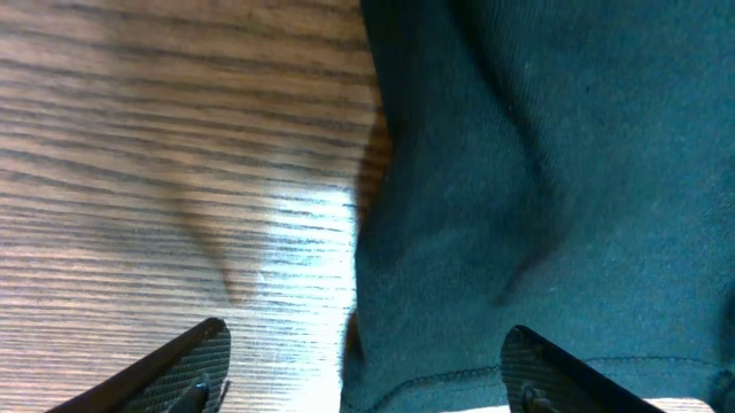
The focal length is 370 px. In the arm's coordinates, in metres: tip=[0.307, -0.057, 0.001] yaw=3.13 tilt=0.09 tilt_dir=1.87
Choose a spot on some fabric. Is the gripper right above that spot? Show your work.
Fabric: pixel (517, 172)
Spot straight below the gripper: (364, 314)
Error right in the picture ≈ 0.035 m
Error up in the picture ≈ 0.042 m
Picture right, in the arm's axes = (cos(yaw), sin(yaw)) = (cos(3.13), sin(3.13)) = (-1.000, 0.012)
Picture up, in the arm's axes = (-sin(yaw), cos(yaw)) = (-0.012, -1.000)
Move = error right × picture right + error up × picture up = 0.035 × (-1.000, 0.012) + 0.042 × (-0.012, -1.000) = (-0.036, -0.042) m
New position = tip + move = (0.307, -0.057) + (-0.036, -0.042) = (0.271, -0.099) m
Distance to move = √((-0.036)² + (-0.042)²) = 0.055 m
Lined up (within 0.02 m)? 0.055 ≥ 0.02, so no
